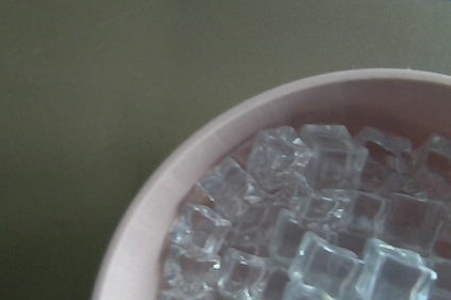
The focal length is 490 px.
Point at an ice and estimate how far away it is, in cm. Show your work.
Position in the image: (394, 283)
Edges: (361, 271), (428, 292)
Size in the image = sqrt((428 - 361)^2 + (292 - 271)^2) = 70 px
Actual size: about 2.8 cm
Distance = focal length * actual size / size in the image = 490 * 2.8 / 70 = 19.6 cm
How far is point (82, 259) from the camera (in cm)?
26.6
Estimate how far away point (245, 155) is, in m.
0.207
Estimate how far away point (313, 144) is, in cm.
20.6
